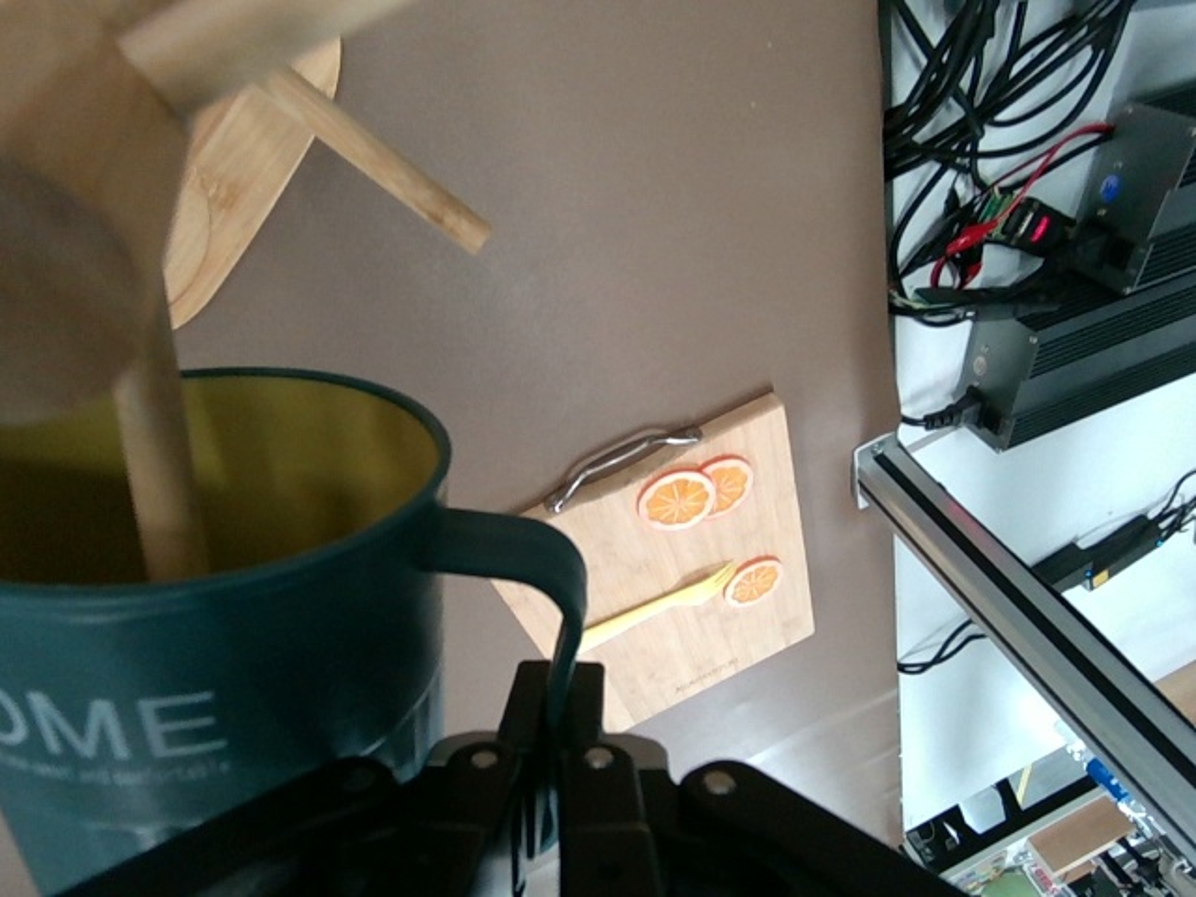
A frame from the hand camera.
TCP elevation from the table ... 26.9 centimeters
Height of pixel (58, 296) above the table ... 28.7 centimeters
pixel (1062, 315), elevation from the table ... 4.5 centimeters
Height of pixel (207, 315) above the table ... 0.0 centimeters
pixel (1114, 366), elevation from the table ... 5.3 centimeters
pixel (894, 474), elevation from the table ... 3.4 centimeters
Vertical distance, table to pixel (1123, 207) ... 2.8 centimeters
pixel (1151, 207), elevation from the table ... 4.6 centimeters
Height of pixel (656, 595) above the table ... 1.5 centimeters
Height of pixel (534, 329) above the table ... 0.0 centimeters
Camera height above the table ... 35.2 centimeters
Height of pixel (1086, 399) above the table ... 5.4 centimeters
